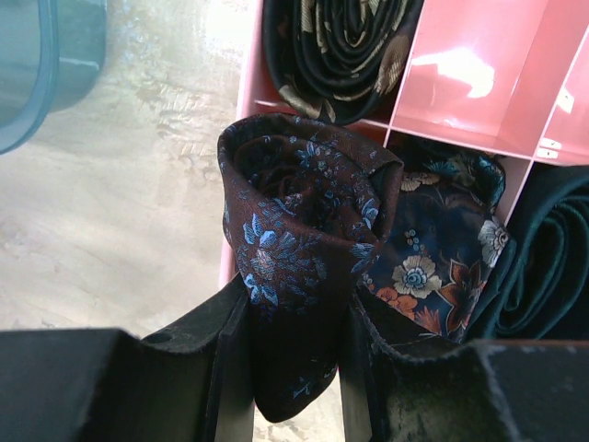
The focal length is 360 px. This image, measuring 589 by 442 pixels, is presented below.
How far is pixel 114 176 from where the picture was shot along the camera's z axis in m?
0.285

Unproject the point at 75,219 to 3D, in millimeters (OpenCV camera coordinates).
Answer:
(-198, -6, 312)

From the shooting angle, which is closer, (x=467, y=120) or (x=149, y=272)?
(x=467, y=120)

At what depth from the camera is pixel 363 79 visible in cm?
15.8

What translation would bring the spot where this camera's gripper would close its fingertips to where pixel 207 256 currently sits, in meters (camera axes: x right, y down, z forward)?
(-0.074, 0.006, 0.140)

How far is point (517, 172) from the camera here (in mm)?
156

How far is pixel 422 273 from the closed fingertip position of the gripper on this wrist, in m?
0.058

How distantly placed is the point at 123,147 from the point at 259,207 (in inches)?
8.94

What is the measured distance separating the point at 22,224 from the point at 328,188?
34.0cm

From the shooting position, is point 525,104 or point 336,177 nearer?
point 336,177

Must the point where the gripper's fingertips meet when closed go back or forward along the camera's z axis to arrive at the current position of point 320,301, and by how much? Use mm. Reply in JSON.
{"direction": "back", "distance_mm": 52}

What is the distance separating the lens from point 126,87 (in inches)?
10.09

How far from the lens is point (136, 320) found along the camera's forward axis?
0.336 metres

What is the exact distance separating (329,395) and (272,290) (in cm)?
4.5

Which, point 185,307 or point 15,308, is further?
point 15,308

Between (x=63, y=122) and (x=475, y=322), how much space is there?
1.036ft

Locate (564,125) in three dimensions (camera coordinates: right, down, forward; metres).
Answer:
(0.142, -0.055, 0.194)

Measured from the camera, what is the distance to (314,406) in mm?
311

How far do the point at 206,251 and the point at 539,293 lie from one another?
22.4 cm

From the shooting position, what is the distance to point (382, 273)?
16.7 cm

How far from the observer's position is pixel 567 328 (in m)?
0.171

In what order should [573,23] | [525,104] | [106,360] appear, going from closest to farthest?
1. [106,360]
2. [573,23]
3. [525,104]

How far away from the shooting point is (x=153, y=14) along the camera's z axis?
23.3cm

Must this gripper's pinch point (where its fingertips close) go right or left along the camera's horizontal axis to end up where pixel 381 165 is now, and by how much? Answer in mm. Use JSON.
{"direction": "right", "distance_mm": 27}

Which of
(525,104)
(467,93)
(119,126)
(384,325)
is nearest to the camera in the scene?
(384,325)

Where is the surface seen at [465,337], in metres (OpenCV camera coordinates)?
(0.015, 0.010, 0.033)

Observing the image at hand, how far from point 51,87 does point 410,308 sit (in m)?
0.214
